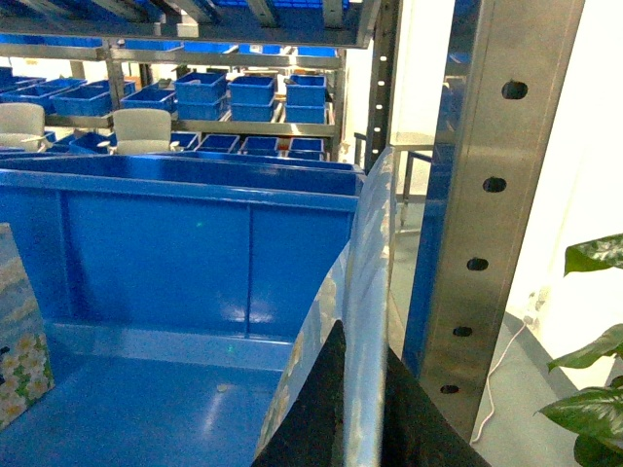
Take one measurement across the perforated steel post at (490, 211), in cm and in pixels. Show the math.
Real size ≈ 4.9 cm
Edge pixels: (448, 200), (527, 221)
Apparent size = sqrt((527 - 448)^2 + (221 - 200)^2) = 82 px
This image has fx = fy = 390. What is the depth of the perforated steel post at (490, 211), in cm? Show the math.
Depth = focal length * real size / apparent size = 390 * 4.9 / 82 = 23.3 cm
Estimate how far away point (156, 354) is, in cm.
41.1
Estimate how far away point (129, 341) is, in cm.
41.3
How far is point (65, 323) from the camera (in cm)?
41.6
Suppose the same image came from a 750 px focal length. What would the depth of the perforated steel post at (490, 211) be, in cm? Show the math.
Depth = focal length * real size / apparent size = 750 * 4.9 / 82 = 44.8 cm
